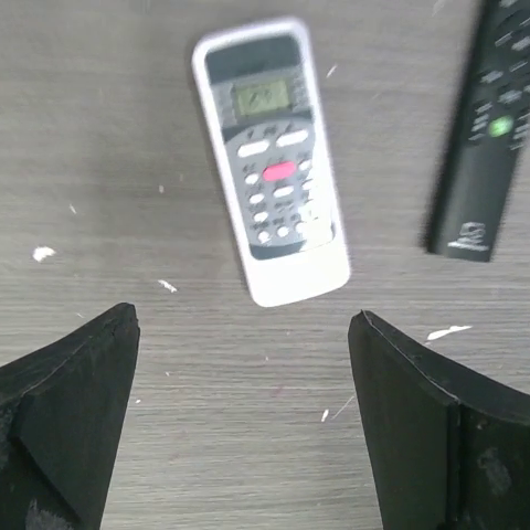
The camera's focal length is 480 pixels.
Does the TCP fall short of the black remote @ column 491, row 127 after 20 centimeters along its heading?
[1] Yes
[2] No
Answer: [2] No
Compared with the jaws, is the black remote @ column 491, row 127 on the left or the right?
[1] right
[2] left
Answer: [1] right
